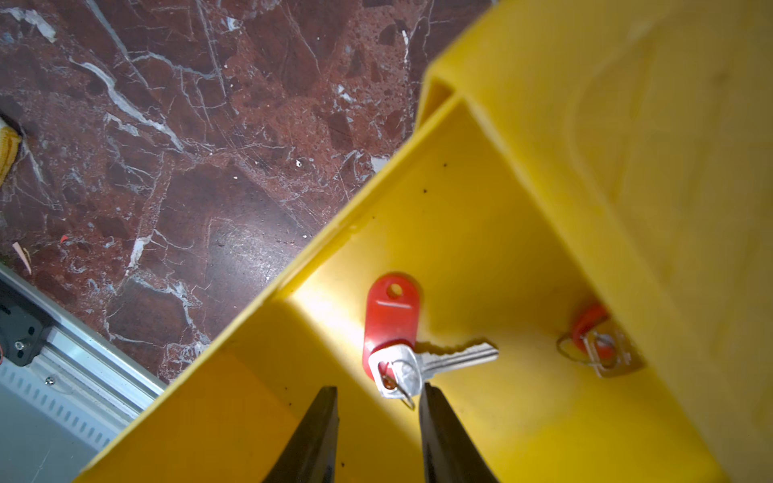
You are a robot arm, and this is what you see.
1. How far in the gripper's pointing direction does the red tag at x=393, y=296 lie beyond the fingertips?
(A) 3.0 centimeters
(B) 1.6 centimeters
A
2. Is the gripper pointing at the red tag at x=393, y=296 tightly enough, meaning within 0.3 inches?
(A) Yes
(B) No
B
